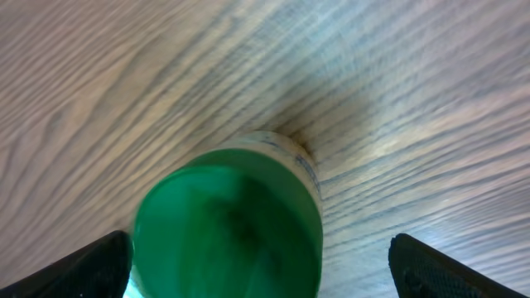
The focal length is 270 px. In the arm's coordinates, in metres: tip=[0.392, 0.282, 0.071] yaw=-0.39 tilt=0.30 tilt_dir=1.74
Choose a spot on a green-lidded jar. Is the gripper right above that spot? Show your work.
Green-lidded jar: pixel (227, 235)
Where the gripper would land: (262, 246)
Offset right in the image ≈ -0.011 m
Offset up in the image ≈ 0.008 m
Image right, in the arm's axes = (cos(yaw), sin(yaw)) = (cos(-0.39), sin(-0.39)) = (0.925, -0.380)
Image up, in the arm's axes = (-sin(yaw), cos(yaw)) = (0.380, 0.925)
Move = offset right × image right + offset up × image up = -0.011 × (0.925, -0.380) + 0.008 × (0.380, 0.925) = (-0.007, 0.012) m
New position = tip + move = (0.392, 0.282) + (-0.007, 0.012) = (0.385, 0.294) m
Distance to move = √((-0.007)² + 0.012²) = 0.014 m
Lined up (within 0.02 m)? 0.014 < 0.02, so yes
